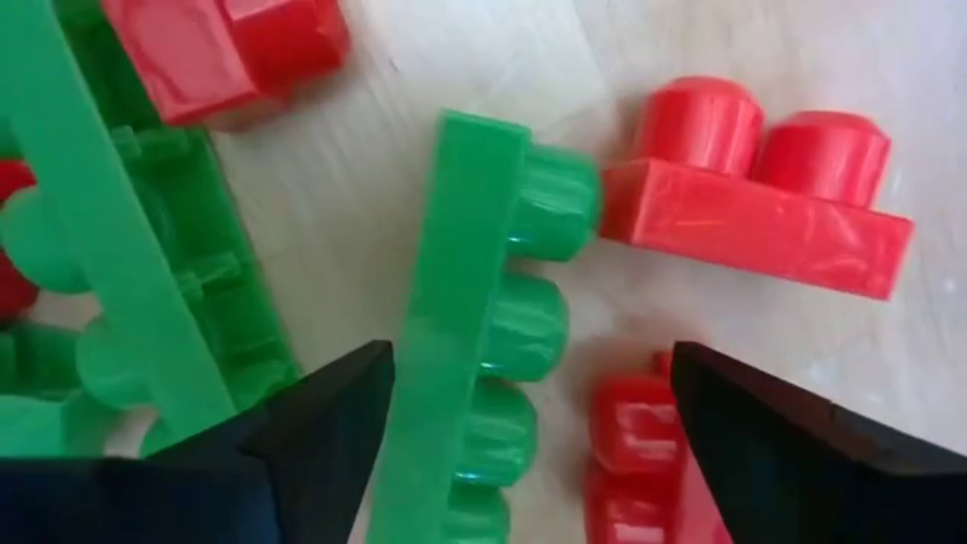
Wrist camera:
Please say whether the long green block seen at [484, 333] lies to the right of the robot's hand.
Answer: nope
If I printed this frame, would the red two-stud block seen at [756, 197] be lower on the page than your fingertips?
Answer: nope
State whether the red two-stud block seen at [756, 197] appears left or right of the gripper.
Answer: right
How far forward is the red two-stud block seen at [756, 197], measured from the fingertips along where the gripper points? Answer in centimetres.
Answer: 1.0
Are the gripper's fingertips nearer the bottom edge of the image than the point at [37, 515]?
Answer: nope
